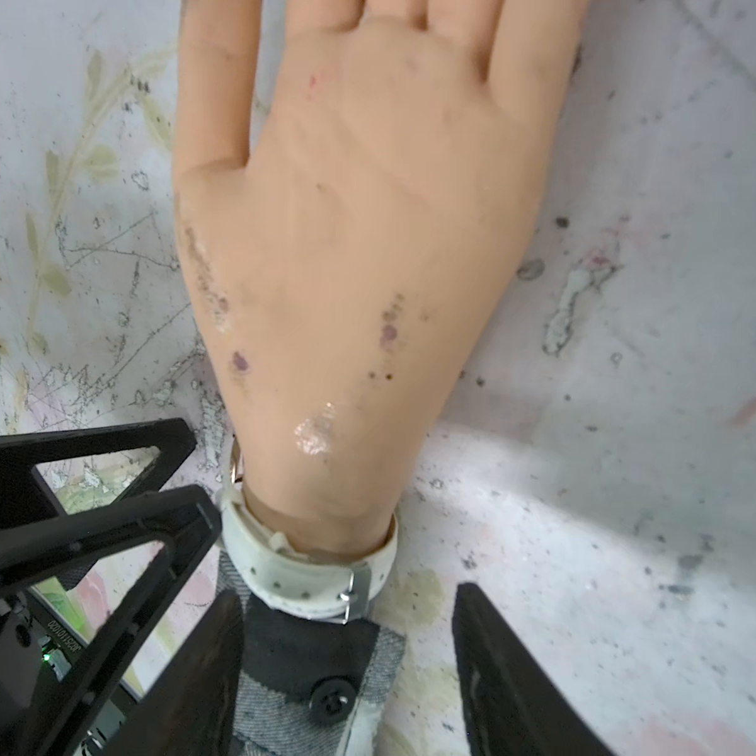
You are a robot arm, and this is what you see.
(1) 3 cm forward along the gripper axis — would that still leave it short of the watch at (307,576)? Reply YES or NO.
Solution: NO
